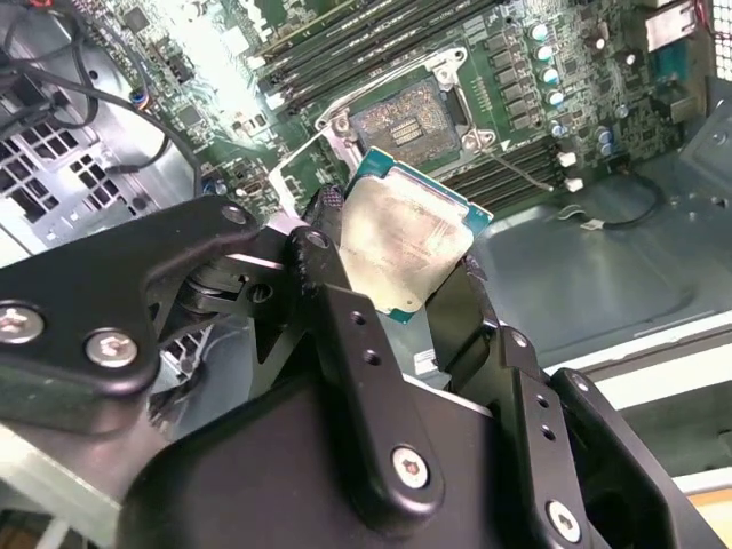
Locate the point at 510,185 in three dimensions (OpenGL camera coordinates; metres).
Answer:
(0.102, 0.060, -0.315)

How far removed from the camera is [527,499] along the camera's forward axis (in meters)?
0.068

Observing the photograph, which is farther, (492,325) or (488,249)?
(488,249)

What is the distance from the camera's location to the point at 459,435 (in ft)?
0.269

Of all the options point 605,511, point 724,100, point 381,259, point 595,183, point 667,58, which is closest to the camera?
point 605,511

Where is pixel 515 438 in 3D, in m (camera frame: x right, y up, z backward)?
(0.027, -0.030, -0.081)

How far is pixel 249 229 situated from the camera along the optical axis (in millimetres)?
103

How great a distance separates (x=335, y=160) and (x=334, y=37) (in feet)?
0.252

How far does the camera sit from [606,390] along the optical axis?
216 mm

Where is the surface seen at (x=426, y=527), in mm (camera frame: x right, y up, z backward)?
(9, -35, -62)

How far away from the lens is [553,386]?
0.113 m

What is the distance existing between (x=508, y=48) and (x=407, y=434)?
0.870 ft

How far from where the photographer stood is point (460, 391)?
0.386ft

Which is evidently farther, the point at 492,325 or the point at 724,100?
the point at 724,100

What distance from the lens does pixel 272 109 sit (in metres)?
0.271

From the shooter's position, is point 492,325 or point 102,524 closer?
point 102,524

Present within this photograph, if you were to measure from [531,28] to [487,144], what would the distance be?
0.071m

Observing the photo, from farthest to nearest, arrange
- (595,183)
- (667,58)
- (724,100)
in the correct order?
(595,183), (667,58), (724,100)

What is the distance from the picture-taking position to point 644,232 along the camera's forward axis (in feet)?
0.859

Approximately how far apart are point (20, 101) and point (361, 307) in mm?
243

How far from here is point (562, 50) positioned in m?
0.266

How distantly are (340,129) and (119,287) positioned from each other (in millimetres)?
239

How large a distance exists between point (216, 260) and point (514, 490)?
0.071m
